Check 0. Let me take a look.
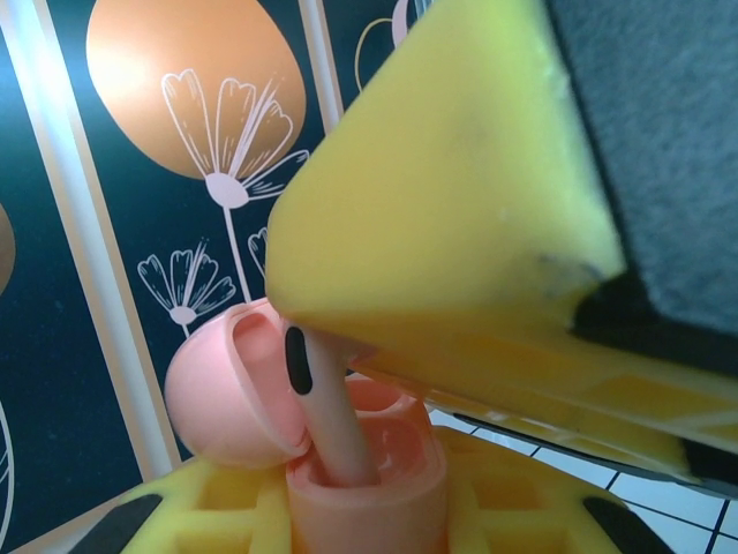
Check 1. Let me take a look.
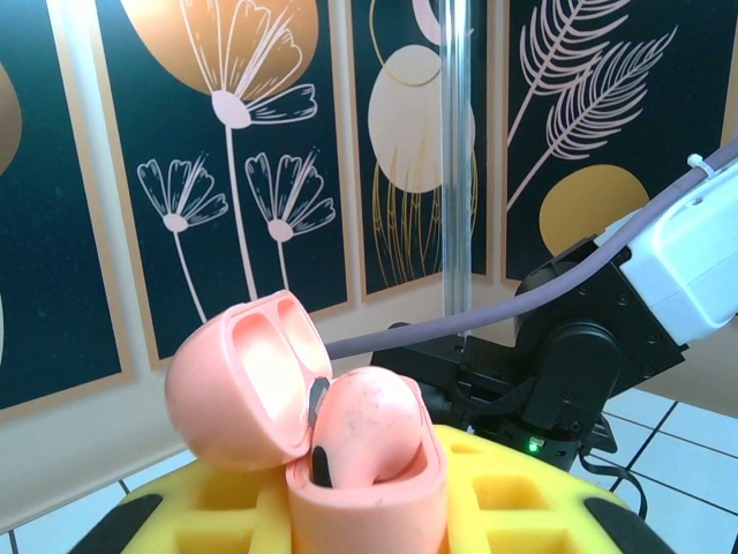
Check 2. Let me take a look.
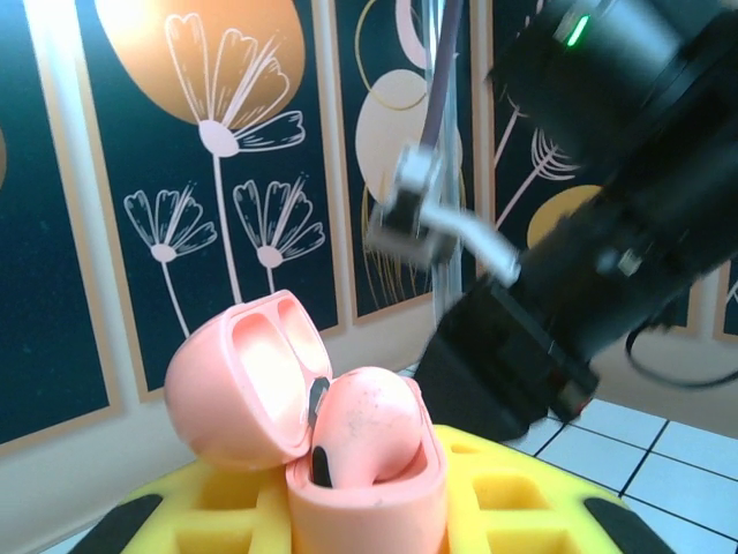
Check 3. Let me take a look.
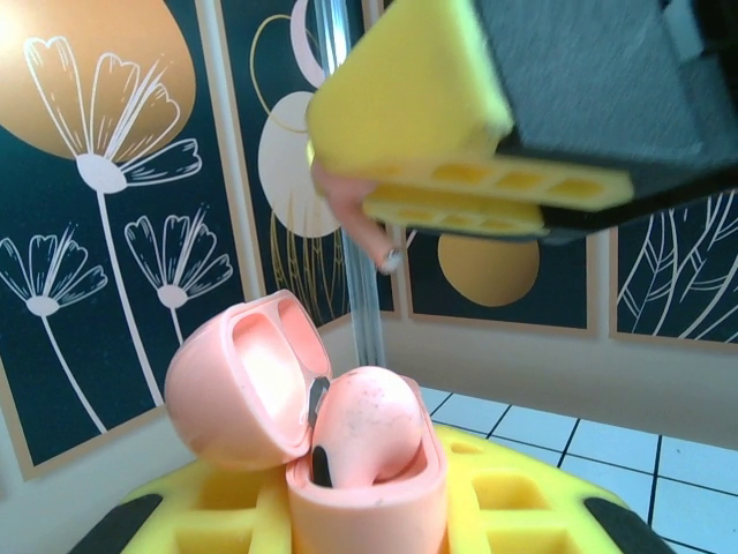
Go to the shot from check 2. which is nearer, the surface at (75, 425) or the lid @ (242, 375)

The lid @ (242, 375)

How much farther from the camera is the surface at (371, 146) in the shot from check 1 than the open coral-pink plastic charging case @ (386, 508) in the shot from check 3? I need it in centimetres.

69.4 cm

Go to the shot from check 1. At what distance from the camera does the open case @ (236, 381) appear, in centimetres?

6.0 cm

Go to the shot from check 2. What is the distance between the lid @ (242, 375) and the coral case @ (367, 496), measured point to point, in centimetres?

2.2 cm

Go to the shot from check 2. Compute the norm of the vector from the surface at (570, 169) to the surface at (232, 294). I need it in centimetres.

55.3 cm

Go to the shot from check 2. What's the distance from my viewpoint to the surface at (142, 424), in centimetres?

55.1 cm

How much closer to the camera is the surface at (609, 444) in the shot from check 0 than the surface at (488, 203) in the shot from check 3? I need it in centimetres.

4.8 cm

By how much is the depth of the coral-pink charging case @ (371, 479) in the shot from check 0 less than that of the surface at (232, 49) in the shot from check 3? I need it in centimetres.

60.1 cm

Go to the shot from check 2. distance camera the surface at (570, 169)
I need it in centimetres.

72.3 cm

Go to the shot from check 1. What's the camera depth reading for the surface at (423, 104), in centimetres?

81.5 cm

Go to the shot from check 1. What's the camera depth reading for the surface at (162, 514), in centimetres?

6.1 cm

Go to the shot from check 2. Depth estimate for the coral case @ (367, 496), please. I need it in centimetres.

5.3 cm

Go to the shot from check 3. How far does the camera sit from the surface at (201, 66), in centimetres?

62.1 cm

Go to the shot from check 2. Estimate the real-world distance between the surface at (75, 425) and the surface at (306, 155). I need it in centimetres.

45.2 cm

